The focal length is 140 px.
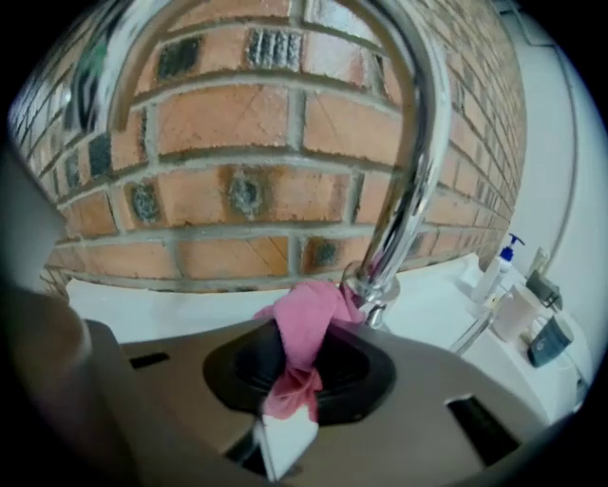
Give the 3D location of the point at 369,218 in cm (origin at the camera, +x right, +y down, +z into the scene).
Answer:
(7.1, -2.6, 14.8)

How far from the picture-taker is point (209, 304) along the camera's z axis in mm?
142

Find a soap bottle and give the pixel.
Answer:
[499,270]

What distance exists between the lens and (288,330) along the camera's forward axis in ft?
0.259

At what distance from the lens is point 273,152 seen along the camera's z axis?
0.099 meters

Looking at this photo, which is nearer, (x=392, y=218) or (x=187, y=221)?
(x=392, y=218)

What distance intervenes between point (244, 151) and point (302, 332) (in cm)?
13.3

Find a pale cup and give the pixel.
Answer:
(518,313)

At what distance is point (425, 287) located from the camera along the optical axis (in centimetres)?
20.5

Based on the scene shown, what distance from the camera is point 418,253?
0.204m

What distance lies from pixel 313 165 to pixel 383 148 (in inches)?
2.88

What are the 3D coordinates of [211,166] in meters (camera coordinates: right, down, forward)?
(-0.073, -0.058, 0.093)

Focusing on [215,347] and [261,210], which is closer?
[215,347]

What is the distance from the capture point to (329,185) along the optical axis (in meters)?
0.122

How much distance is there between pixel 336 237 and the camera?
150 mm

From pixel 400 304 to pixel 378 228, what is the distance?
17.8 cm

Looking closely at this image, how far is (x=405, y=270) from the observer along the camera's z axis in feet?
0.705

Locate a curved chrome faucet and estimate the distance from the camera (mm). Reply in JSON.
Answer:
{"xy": [418, 171], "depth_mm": 51}

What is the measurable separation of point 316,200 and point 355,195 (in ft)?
0.131

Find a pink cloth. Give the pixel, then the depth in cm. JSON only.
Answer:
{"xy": [309, 323], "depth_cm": 8.2}

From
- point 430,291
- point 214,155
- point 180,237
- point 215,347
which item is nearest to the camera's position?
point 215,347
